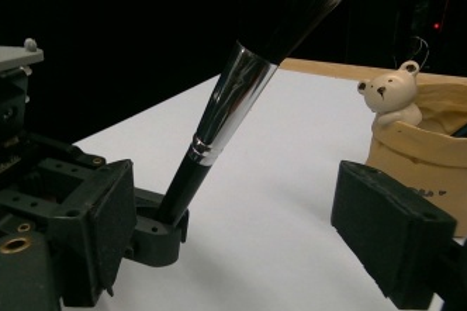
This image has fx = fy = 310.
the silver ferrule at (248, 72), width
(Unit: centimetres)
1.3 centimetres or so.
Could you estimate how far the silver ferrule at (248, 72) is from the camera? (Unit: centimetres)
That's 9.8 centimetres.
